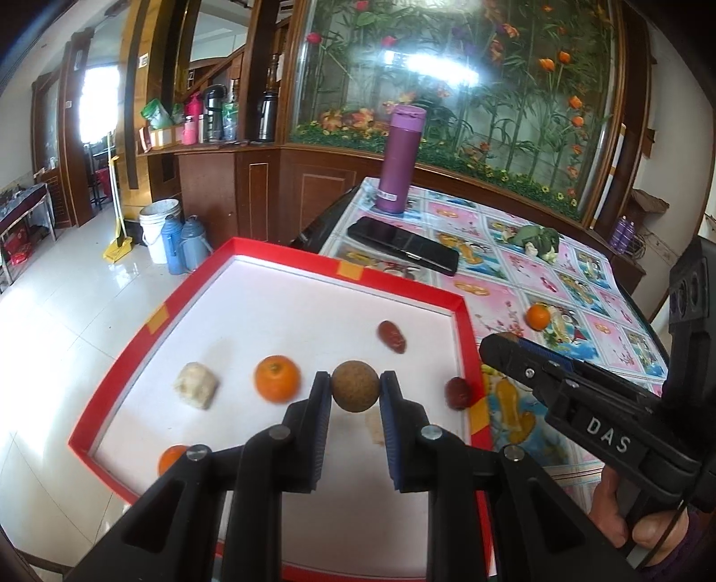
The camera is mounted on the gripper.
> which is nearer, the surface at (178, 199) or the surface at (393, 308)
The surface at (393, 308) is closest.
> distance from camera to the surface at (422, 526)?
Roughly 12.8 cm from the viewpoint.
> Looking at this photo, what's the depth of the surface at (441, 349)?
Looks like 25.0 cm.
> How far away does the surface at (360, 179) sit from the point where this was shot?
Its depth is about 128.0 cm.
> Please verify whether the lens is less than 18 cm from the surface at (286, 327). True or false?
false
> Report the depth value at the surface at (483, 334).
28.6 cm, roughly.
